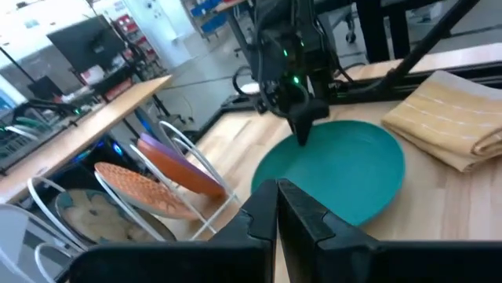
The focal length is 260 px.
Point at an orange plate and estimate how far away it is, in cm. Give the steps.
Location: (176, 168)
Endpoints: (172, 180), (185, 160)
Apparent size = sqrt((185 - 172)^2 + (180 - 160)^2) = 24 px
Physical size: about 4.2 cm
Depth = focal length * physical size / apparent size = 260 * 4.2 / 24 = 45.5 cm
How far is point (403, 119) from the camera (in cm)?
44.9
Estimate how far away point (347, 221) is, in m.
0.364
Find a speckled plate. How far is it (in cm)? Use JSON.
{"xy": [89, 212], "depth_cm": 42.0}
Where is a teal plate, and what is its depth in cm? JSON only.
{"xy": [346, 168], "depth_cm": 44.1}
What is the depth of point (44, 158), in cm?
179.9
